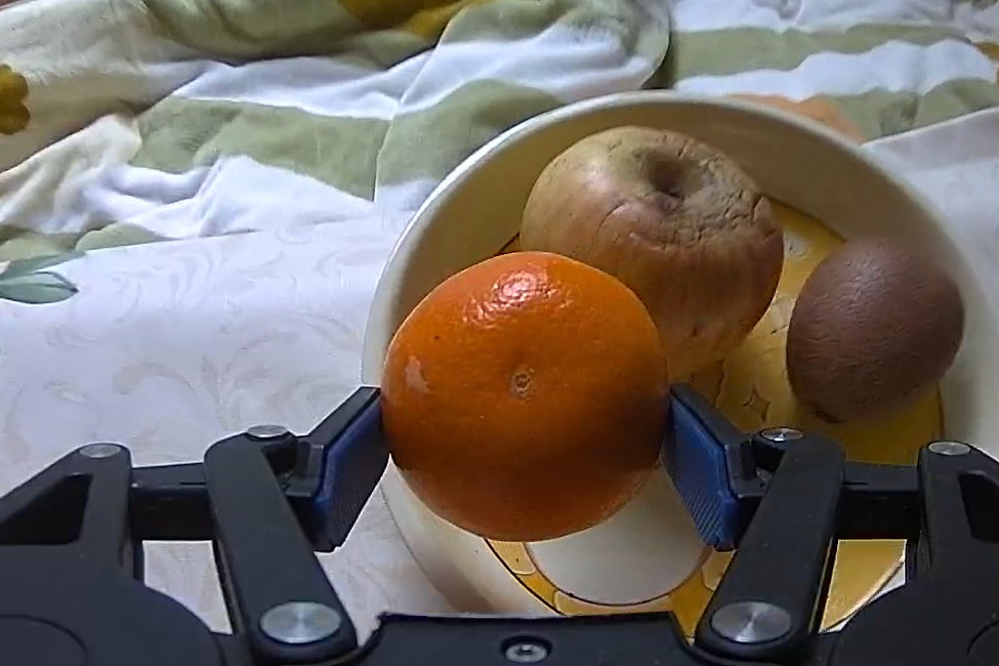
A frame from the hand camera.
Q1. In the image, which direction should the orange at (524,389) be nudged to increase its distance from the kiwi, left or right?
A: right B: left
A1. B

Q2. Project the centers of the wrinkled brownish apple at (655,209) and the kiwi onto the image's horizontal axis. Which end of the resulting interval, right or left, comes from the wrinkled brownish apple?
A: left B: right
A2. A

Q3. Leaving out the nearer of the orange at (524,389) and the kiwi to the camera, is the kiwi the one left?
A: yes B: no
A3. A

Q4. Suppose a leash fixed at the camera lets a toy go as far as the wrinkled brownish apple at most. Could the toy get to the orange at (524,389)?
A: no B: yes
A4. B

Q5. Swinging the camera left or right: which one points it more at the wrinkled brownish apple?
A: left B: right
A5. B

